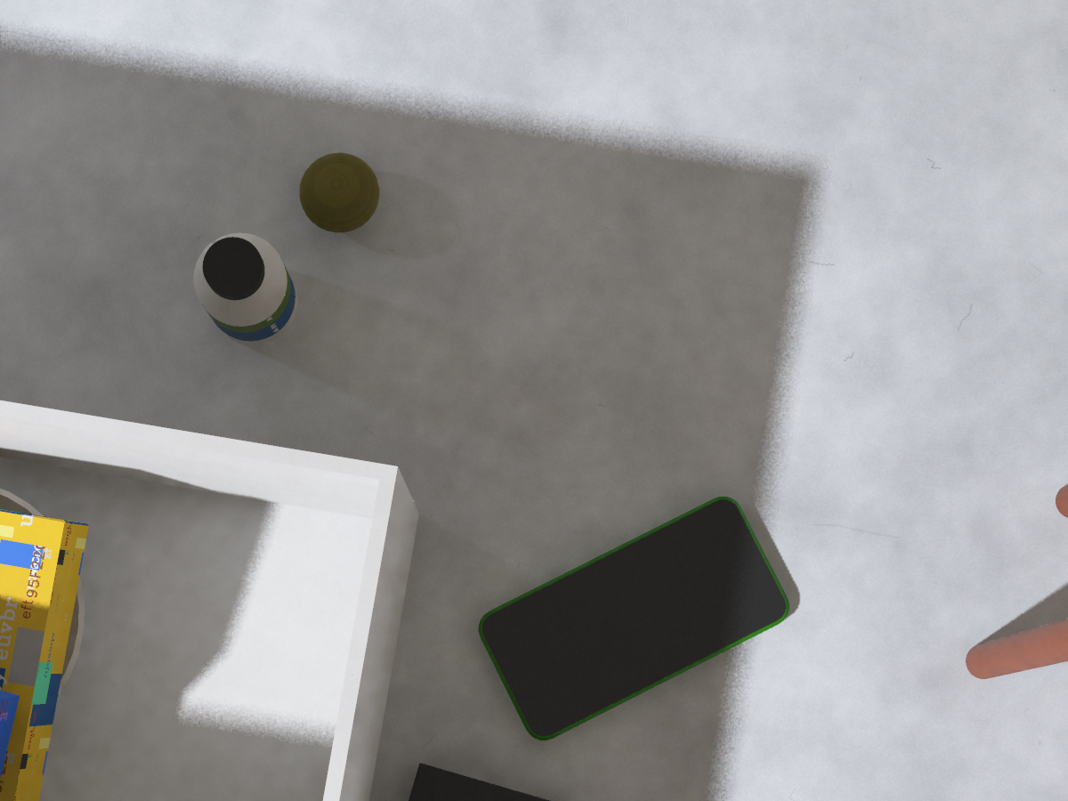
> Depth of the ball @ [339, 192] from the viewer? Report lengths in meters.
1.41 metres
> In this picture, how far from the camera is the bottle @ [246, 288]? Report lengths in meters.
1.34 metres
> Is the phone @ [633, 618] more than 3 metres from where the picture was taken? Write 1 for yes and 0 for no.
0
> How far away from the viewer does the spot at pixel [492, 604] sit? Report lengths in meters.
1.42 metres
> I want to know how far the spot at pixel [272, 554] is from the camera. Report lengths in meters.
1.42 metres
